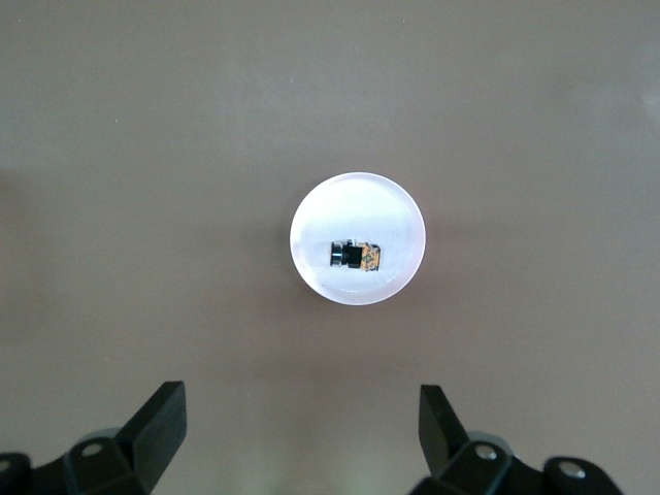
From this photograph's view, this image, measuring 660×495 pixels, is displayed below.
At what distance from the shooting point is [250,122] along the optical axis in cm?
53.1

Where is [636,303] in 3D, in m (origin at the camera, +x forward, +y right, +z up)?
(0.584, 0.450, -0.081)

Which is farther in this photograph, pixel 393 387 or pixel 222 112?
pixel 393 387

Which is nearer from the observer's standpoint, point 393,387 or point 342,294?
point 342,294

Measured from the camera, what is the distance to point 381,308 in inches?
23.04

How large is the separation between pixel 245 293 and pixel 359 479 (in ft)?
1.177

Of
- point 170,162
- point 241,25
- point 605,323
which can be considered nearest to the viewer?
point 241,25

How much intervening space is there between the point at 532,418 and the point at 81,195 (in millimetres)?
748

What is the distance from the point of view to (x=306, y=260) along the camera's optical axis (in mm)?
565

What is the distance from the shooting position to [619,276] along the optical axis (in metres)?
0.576

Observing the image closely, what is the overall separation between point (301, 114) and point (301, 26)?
4.30 inches

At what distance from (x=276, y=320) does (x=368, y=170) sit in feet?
0.829

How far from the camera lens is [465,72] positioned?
20.42 inches

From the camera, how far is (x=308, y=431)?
62.6 cm

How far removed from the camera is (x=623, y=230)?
1.845 ft

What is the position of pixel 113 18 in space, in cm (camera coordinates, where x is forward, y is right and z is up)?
(50.4, -27.9, 29.5)

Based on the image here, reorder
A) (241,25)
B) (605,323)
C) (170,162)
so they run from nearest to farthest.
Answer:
(241,25) < (170,162) < (605,323)

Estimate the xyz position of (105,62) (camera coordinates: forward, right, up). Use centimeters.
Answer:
(51.5, -29.5, 24.3)

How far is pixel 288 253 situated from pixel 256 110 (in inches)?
7.76

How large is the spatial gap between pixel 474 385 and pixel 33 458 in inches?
27.85

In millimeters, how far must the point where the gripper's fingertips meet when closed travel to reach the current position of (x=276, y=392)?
481

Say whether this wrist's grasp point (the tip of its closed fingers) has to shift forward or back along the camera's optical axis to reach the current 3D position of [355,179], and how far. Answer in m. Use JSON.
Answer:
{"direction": "forward", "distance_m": 0.378}

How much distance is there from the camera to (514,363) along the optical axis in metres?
0.603

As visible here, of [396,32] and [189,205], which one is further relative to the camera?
[189,205]

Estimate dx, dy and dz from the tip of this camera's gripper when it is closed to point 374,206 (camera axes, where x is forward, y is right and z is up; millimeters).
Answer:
(390, 69, 118)

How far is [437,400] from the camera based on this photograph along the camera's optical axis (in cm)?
13.2

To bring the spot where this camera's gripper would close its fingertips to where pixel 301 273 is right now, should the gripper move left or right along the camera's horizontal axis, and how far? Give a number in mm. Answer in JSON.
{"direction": "left", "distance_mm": 32}
